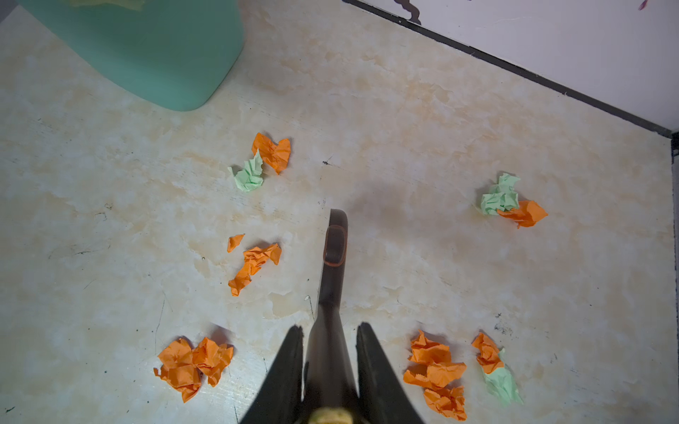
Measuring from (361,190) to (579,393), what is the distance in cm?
38.0

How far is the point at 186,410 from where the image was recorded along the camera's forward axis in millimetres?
273

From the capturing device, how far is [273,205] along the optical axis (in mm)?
336

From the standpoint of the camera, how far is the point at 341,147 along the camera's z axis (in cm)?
36.7

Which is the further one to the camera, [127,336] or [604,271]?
[604,271]

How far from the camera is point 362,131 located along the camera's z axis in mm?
377

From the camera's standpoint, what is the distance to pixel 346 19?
0.429 m

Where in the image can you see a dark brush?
(334, 249)

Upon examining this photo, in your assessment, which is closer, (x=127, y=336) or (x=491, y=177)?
(x=127, y=336)

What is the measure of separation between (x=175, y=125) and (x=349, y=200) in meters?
0.276

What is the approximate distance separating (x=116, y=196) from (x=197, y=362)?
228 mm

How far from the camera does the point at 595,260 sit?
362mm

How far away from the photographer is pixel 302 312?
30.7 cm

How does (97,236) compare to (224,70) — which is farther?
(224,70)

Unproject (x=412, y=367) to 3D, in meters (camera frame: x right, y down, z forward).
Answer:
(0.106, 0.199, 0.305)

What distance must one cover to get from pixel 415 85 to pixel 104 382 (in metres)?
0.569

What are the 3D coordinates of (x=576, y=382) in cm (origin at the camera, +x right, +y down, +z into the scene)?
(32.9, 22.6, 31.7)

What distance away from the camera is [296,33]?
1.347 ft
